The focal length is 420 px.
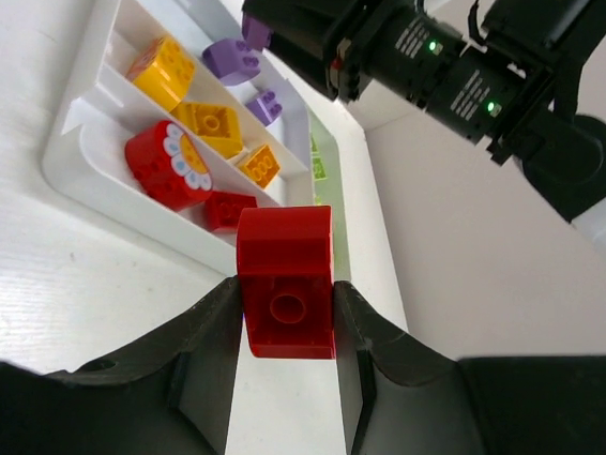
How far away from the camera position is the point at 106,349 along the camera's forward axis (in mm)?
244

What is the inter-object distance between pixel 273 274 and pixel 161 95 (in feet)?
0.737

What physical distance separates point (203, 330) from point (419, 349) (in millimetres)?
48

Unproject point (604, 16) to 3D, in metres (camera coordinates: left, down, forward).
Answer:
(-0.186, -0.130, 0.258)

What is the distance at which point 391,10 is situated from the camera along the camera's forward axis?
0.294m

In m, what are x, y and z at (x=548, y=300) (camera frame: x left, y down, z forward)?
(-0.438, 0.130, 0.728)

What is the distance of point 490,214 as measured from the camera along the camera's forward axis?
0.813m

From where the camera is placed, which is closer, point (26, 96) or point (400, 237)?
point (26, 96)

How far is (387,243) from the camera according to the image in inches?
33.41

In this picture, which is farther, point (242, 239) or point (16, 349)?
point (16, 349)

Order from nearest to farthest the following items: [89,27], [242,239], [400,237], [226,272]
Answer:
[242,239] < [89,27] < [226,272] < [400,237]

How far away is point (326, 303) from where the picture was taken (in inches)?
5.60

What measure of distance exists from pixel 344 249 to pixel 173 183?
0.272 meters

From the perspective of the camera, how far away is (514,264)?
0.770 m

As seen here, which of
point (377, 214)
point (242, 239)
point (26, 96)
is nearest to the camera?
point (242, 239)

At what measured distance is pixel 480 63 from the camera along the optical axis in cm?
29.0

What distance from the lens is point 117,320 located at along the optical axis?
256mm

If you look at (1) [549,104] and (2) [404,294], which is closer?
(1) [549,104]

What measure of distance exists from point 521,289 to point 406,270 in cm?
22.2

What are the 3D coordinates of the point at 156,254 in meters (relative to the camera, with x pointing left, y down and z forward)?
(0.104, 0.019, 0.301)

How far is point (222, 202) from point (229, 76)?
0.145 metres

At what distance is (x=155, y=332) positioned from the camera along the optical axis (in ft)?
0.314

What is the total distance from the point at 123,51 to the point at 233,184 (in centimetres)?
13.3
